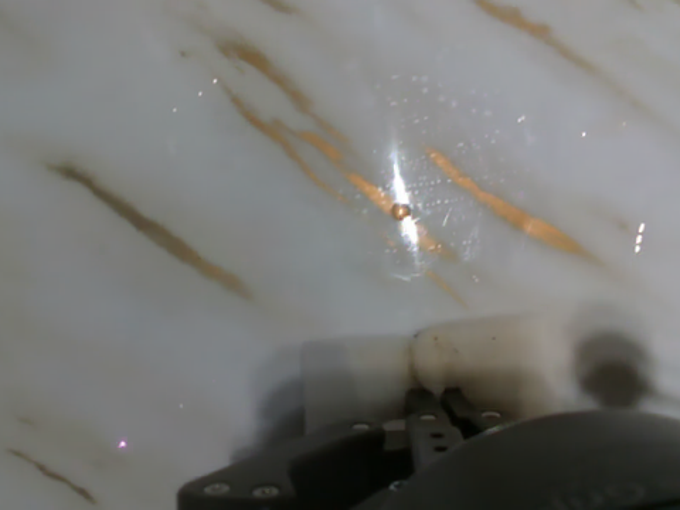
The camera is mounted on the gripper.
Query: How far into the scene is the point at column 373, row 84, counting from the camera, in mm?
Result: around 240 millimeters
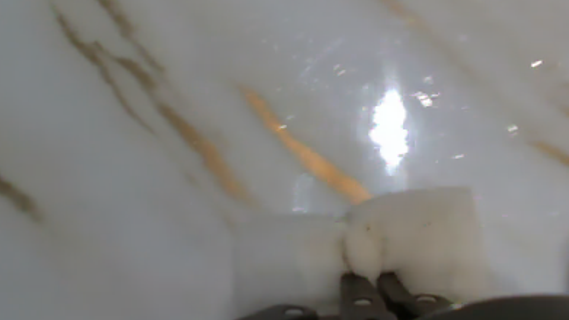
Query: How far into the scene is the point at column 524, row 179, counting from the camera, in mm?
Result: around 226 millimeters
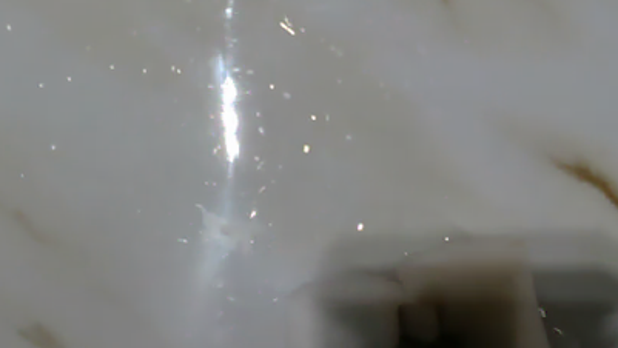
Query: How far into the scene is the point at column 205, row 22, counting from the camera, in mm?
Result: around 223 millimeters
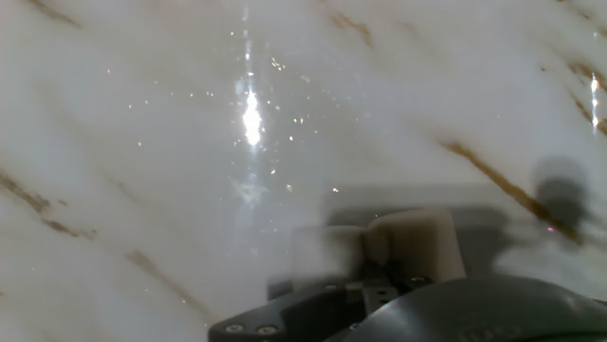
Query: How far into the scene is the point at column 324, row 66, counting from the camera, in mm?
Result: around 227 millimeters
